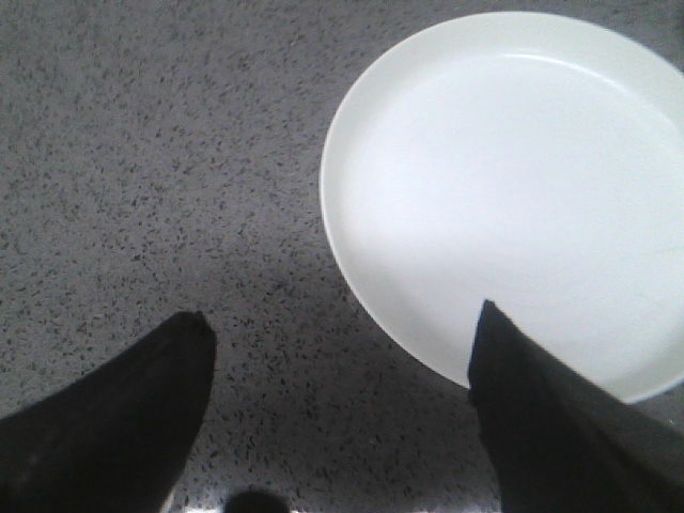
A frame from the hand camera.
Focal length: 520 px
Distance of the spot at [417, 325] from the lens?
Roughly 0.221 m
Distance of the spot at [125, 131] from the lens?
Roughly 0.270 m
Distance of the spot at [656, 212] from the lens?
Roughly 0.241 m
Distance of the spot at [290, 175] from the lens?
Roughly 0.257 m
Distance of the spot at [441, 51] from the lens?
Roughly 0.267 m
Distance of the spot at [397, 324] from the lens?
Roughly 0.210 m
